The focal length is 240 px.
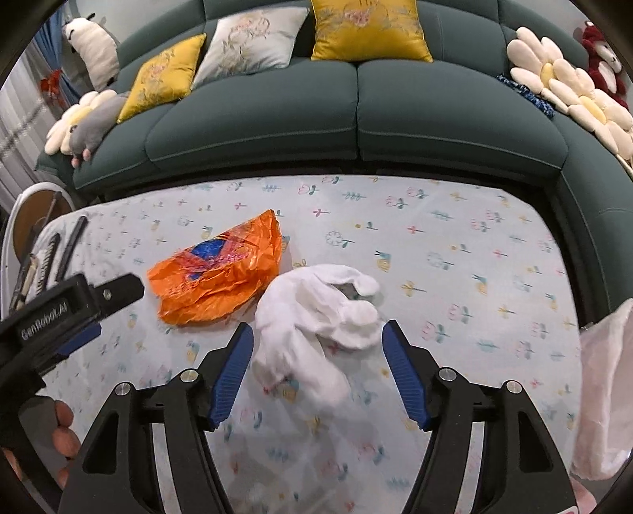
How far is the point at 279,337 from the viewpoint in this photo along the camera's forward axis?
132 mm

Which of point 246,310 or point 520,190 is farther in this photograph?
point 520,190

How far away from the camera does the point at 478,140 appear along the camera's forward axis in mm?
475

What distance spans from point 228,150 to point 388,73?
0.528 metres

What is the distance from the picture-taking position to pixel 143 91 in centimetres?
65.4

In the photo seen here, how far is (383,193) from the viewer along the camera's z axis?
254 mm

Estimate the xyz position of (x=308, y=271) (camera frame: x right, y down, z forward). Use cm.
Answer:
(-0.7, 0.5, 19.5)

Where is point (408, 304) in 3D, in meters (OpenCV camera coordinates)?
(0.075, 0.032, 0.194)

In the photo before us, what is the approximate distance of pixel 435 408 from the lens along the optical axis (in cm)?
6.5

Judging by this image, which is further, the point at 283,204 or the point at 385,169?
the point at 385,169

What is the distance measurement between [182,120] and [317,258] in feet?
2.369

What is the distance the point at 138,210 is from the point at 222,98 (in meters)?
0.515

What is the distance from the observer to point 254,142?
1.937 ft

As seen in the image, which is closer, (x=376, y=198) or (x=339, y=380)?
(x=339, y=380)

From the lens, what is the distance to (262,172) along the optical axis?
718 millimetres

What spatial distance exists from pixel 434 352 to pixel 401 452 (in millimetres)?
84

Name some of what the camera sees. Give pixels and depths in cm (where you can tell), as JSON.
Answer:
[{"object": "green sofa", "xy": [356, 118], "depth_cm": 52.9}, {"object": "crumpled white tissue", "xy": [316, 315]}, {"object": "white-lined trash bin", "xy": [601, 379]}]

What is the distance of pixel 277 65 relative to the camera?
23.76 inches
